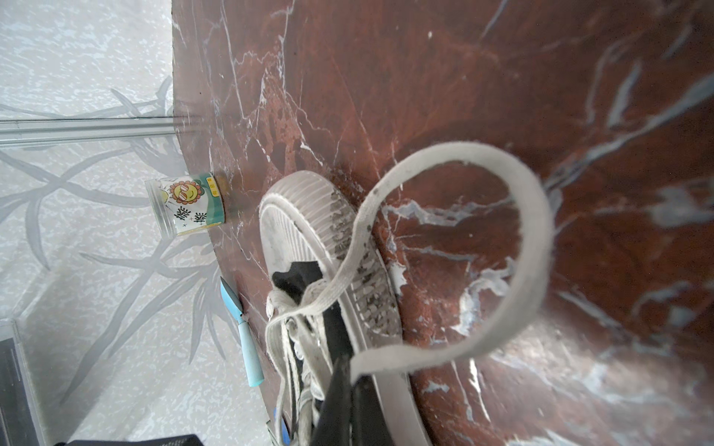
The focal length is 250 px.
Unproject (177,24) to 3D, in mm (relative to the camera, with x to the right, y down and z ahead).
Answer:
(-224, -247, 332)

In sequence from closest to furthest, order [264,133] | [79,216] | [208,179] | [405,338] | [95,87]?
[405,338]
[264,133]
[208,179]
[95,87]
[79,216]

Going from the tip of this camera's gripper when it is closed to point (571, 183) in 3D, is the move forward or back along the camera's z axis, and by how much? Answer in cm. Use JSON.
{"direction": "back", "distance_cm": 2.5}

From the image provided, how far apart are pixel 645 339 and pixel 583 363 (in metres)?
0.018

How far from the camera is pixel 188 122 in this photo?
17.24 inches

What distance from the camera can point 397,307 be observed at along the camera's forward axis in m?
0.138

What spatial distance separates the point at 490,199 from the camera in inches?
3.41

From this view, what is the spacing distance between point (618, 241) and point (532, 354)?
46 millimetres

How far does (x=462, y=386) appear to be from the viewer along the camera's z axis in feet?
0.383

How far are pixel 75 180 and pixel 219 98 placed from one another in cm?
48.8

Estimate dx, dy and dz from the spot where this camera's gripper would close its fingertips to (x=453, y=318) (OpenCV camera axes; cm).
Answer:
(4.8, -1.2, 1.7)

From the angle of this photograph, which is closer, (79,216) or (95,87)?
(95,87)

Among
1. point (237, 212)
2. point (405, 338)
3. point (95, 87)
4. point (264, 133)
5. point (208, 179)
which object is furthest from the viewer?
point (95, 87)

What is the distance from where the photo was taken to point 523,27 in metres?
0.069

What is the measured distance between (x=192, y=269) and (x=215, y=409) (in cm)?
30.6

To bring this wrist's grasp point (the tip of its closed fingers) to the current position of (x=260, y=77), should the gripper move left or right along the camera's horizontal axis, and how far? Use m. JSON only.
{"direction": "left", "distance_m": 0.066}

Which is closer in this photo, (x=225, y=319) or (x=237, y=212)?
(x=237, y=212)

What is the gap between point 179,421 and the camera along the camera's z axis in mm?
542

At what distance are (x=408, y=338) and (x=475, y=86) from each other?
0.116 m

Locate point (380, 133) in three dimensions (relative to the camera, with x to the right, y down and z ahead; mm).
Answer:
(15, -40, 116)

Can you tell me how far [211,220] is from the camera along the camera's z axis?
0.392 metres

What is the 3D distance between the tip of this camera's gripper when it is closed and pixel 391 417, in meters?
0.052

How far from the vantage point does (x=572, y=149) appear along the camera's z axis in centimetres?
6.7

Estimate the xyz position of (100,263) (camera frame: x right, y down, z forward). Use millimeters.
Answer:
(-510, 75, 518)

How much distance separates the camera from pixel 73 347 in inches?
18.84

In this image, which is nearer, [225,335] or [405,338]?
[405,338]

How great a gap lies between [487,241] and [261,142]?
19.6cm
